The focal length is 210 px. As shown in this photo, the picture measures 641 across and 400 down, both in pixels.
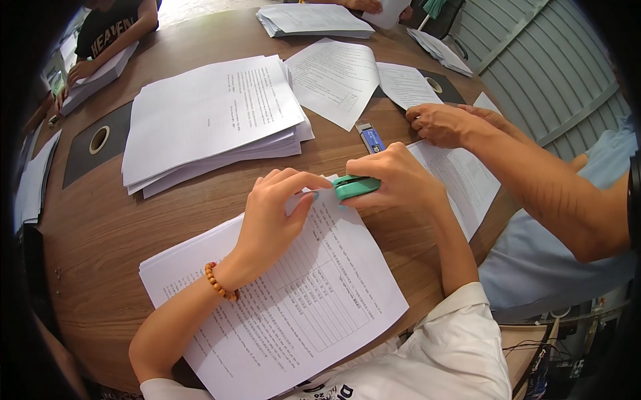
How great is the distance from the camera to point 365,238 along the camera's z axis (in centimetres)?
25.9

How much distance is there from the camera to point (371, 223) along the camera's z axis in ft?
1.009

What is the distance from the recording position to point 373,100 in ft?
1.293

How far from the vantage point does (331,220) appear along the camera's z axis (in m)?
0.254

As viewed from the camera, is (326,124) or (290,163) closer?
(290,163)

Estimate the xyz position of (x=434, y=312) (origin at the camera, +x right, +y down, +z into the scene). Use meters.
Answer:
(0.173, 0.181, 0.270)

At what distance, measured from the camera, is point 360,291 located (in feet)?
0.770

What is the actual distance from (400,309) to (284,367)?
0.551 feet

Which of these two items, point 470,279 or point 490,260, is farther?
point 490,260

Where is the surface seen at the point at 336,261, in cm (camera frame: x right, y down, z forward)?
(0.8, 7.1, 23.9)

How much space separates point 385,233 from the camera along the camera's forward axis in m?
0.307

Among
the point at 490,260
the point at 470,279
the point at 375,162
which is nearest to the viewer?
the point at 375,162

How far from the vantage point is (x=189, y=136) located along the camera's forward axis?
0.242 metres

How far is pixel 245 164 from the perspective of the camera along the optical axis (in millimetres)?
281

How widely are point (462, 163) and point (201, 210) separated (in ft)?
1.703

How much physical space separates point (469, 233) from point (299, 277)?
336 millimetres

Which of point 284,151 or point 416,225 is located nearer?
point 284,151

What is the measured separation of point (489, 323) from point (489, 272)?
0.138m

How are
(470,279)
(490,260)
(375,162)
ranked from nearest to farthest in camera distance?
(375,162) → (470,279) → (490,260)

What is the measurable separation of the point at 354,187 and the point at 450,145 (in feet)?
0.634

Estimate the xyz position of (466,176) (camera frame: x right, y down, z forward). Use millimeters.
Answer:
(317, -60, 396)

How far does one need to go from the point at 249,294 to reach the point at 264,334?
0.051 meters

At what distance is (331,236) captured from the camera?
0.249 meters
